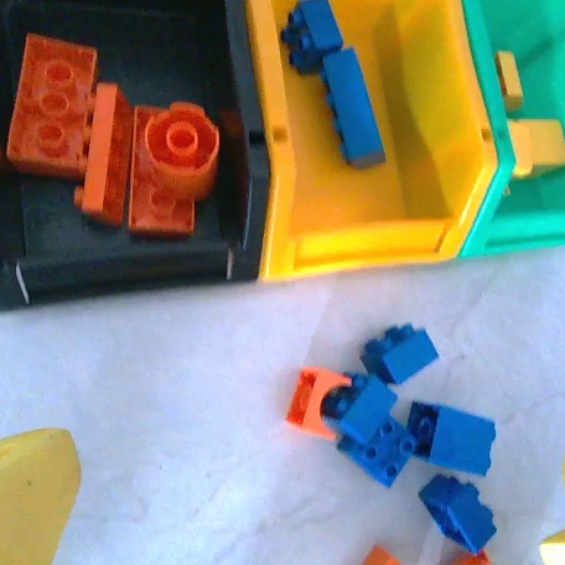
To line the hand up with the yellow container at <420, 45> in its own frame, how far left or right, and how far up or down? 6.1 cm to the right and 6.6 cm up.
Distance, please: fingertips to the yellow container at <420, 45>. 26.0 cm.
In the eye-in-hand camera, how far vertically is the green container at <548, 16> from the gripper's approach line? 8.4 cm up.
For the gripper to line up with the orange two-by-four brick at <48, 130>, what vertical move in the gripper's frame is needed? 3.0 cm up.
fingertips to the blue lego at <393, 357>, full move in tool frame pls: 4.2 cm to the right, 8.8 cm down and 15.1 cm forward.
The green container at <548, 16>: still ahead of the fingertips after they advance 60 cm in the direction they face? No.
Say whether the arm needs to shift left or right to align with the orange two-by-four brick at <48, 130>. Left.
